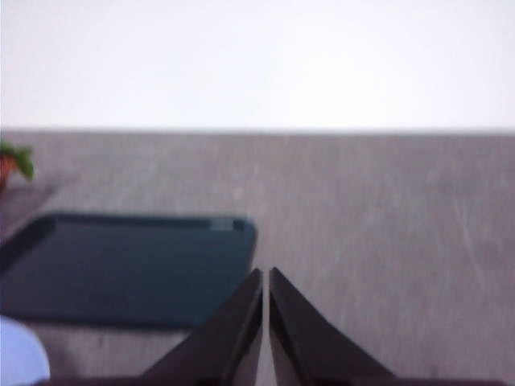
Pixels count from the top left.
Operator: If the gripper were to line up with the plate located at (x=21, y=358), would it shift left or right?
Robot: left
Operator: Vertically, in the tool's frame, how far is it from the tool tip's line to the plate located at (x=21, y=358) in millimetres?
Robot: down 136 millimeters
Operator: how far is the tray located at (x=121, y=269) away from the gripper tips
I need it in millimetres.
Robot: 277 millimeters
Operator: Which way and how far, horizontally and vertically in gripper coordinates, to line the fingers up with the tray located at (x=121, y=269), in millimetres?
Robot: left 140 millimeters / down 129 millimeters
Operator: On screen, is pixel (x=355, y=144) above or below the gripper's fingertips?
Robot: above
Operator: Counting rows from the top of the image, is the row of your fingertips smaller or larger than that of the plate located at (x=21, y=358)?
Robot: smaller
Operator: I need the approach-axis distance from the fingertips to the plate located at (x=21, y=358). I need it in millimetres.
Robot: 98 millimeters
